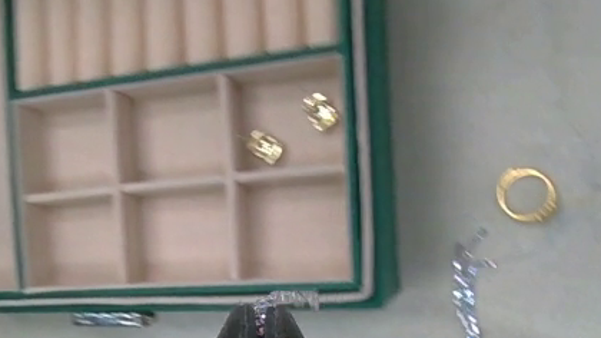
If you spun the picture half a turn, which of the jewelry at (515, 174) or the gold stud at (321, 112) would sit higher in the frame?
The jewelry.

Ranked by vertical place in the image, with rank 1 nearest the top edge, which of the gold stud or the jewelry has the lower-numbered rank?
The gold stud.

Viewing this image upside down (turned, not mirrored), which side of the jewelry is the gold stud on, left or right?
Right.

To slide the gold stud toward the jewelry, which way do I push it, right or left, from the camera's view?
Right.

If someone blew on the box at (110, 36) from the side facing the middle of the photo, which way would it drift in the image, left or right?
Left.

